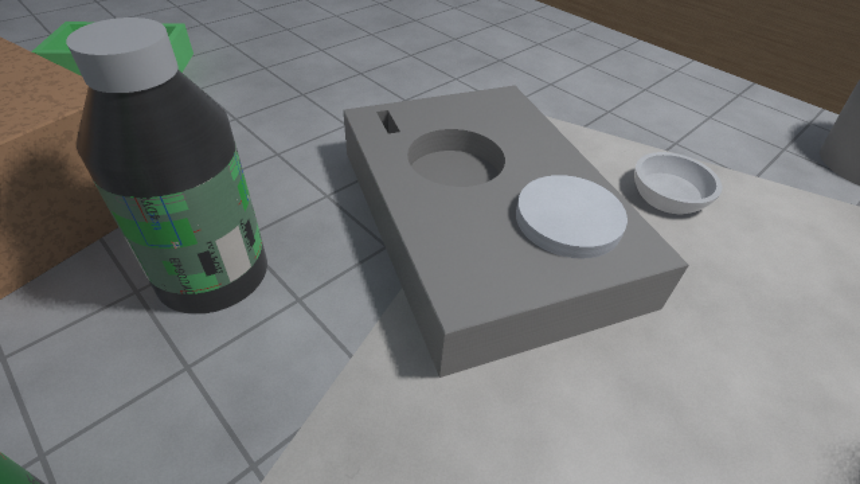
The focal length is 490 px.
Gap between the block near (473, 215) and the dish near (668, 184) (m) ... 0.038 m
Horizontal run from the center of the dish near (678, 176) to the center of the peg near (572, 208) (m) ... 0.105 m
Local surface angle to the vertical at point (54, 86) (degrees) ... 90 deg
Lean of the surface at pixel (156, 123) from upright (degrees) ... 31 deg
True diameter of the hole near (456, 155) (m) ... 0.054 m
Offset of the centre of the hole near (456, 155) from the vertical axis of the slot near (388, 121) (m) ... 0.051 m
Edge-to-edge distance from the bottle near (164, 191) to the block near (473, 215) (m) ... 0.061 m
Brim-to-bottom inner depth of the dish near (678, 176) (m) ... 0.011 m
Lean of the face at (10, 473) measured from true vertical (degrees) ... 1 deg
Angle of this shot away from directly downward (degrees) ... 45 deg
